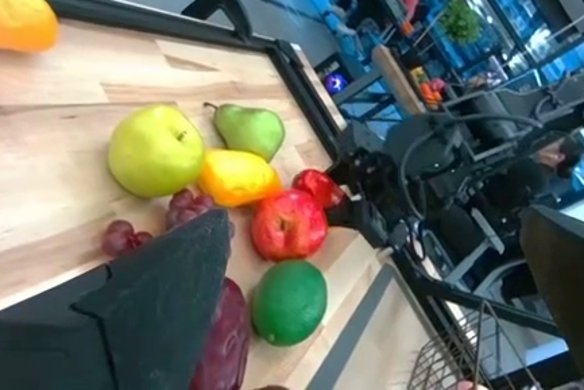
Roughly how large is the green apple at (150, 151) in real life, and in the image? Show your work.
Real size ≈ 7.4 cm
Endpoints: (108, 151), (202, 151)
Apparent size = 202 - 108 = 94 px
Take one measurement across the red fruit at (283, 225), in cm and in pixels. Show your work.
Real size ≈ 8.1 cm
Endpoints: (251, 229), (325, 220)
Apparent size = √((325 - 251)² + (229 - 220)²) = 75 px
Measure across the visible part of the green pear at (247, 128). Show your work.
Real size ≈ 8.6 cm
Endpoints: (214, 118), (282, 140)
Apparent size = √((282 - 214)² + (140 - 118)²) = 71 px
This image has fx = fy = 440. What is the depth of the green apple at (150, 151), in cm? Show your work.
Distance from the camera = focal length × real size / apparent size = 440 × 7.4 / 94 = 34.6 cm
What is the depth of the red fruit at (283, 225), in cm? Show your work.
Distance from the camera = focal length × real size / apparent size = 440 × 8.1 / 75 = 47.5 cm
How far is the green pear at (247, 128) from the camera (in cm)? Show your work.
Distance from the camera = focal length × real size / apparent size = 440 × 8.6 / 71 = 53.3 cm
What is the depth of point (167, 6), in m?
2.319
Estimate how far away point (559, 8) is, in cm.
408.6
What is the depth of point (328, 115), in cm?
83.7
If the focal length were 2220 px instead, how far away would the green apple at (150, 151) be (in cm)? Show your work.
Distance from the camera = focal length × real size / apparent size = 2220 × 7.4 / 94 = 174.8 cm
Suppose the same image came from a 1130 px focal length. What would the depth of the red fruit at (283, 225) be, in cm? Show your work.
Distance from the camera = focal length × real size / apparent size = 1130 × 8.1 / 75 = 122.0 cm
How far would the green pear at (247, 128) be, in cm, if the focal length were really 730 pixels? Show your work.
Distance from the camera = focal length × real size / apparent size = 730 × 8.6 / 71 = 88.4 cm
